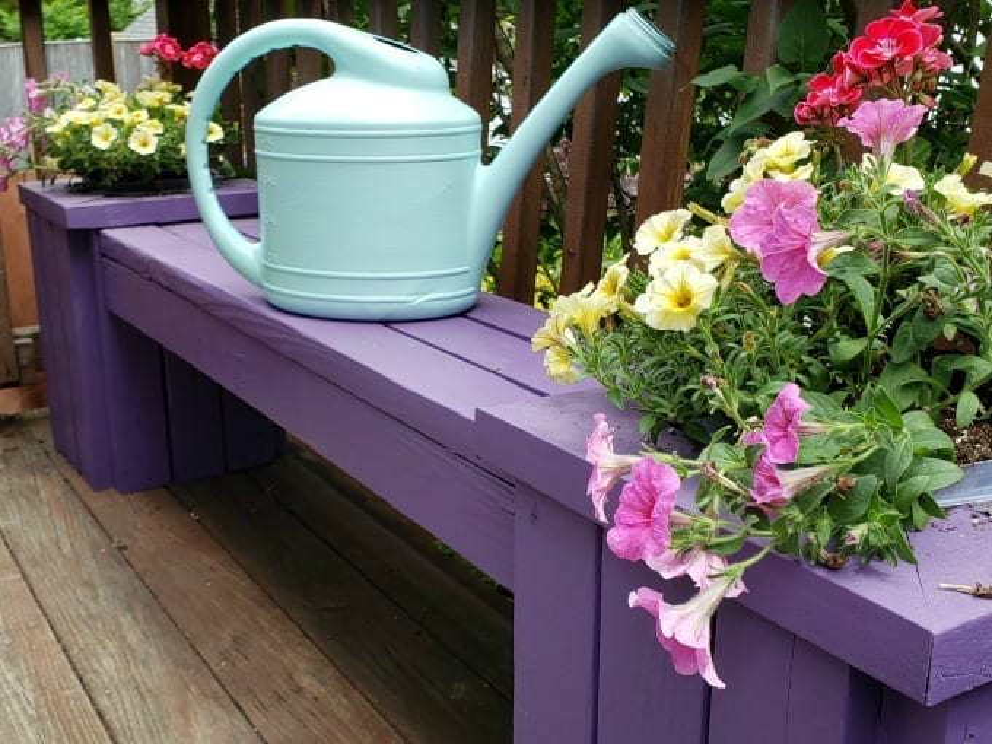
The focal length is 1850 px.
Depth-wise, the watering can handle or the wooden planter box @ (82, 320): which comes first? Answer in a sentence.
Answer: It looks like the watering can handle is nearer.
Say which is nearer to the lens: the small pink flower cluster @ (663, 515) or the watering can spout. Tell me briefly.
Answer: Going with the small pink flower cluster.
Which is larger in absolute terms, the watering can @ (382, 172) or the watering can spout? Tell me briefly.
Answer: the watering can
How far is the watering can @ (382, 172) from me, looking through this camera? Answer in a sentence.
Answer: I'd say 1.74 m.
Let me know whether the wooden planter box @ (82, 320) exceeds 0.2 m in width. (yes/no)
Answer: yes
Estimate the small pink flower cluster @ (663, 515)'s real width, not how big it looks in the image. Answer in a sentence.
Answer: That'd be about 0.17 m.
